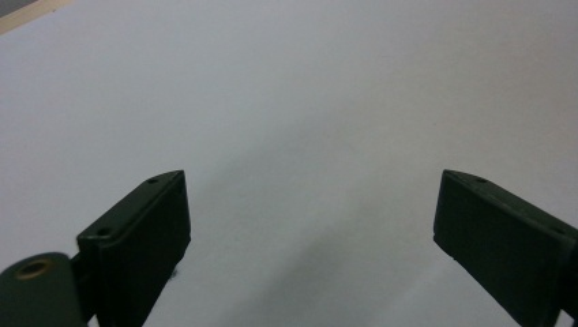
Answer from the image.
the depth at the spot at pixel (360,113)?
It's roughly 193 millimeters from the lens.

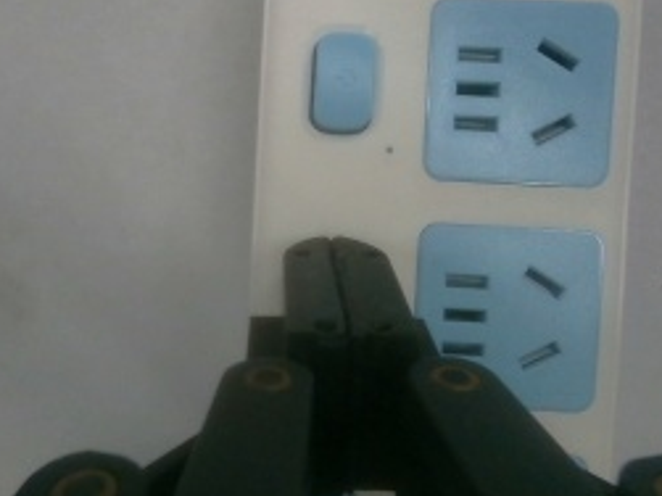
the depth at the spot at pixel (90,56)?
It's roughly 132 millimeters from the lens.

